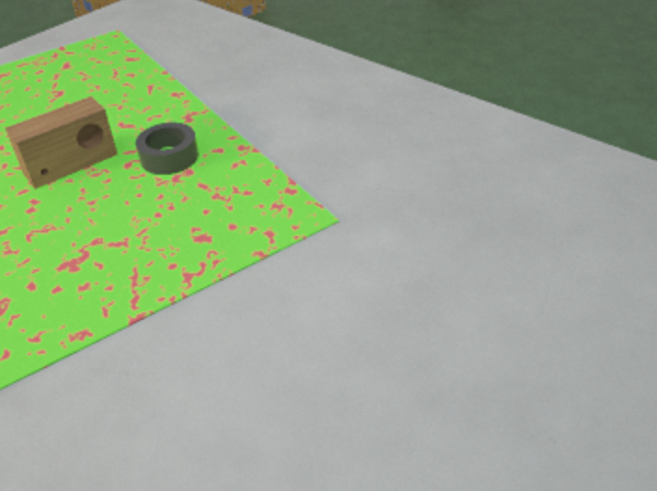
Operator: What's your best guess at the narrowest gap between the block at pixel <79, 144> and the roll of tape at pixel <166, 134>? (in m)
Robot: 0.02 m
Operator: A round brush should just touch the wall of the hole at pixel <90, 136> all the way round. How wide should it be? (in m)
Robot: 0.02 m
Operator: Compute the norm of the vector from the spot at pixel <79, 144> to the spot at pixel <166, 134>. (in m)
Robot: 0.07 m
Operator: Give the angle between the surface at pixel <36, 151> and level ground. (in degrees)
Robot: 90°
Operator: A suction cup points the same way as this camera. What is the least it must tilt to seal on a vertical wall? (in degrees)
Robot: 43°
